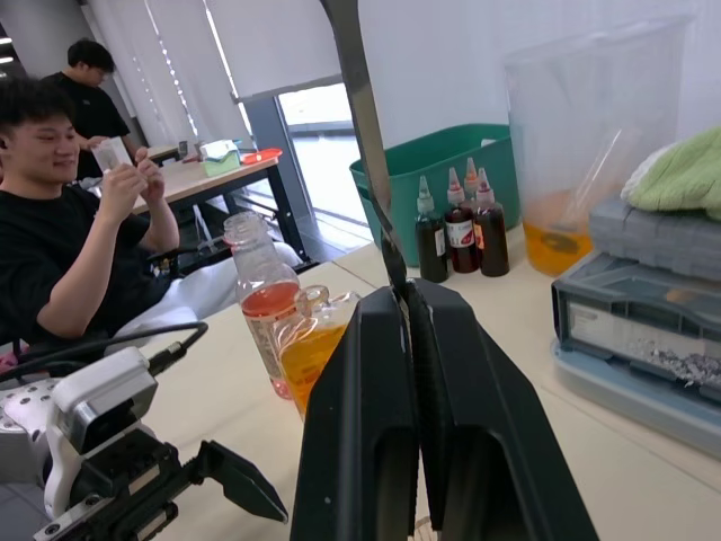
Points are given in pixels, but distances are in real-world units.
Length of the straight line joining point x=674, y=50 and point x=32, y=299?
I get 1187 millimetres.

Range to point x=412, y=192?
Maybe 588 millimetres.

Is it point x=670, y=231 or point x=32, y=299 that's closer to the camera?
That would be point x=670, y=231.

please estimate depth for point x=674, y=50
Approximately 431 millimetres.

How far away from the viewer does point x=439, y=324 sit?
Roughly 73 millimetres from the viewpoint.

Give me the range from the camera to point x=78, y=223.
About 1119 millimetres from the camera.

